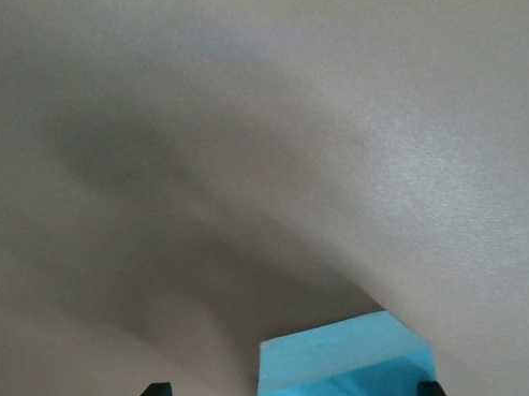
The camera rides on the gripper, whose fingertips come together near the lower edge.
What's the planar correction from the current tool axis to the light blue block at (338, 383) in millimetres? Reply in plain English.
To point right at the light blue block at (338, 383), I need to shift 16mm right and 11mm up.
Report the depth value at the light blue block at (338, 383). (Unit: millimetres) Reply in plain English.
The camera depth at the light blue block at (338, 383) is 143mm.
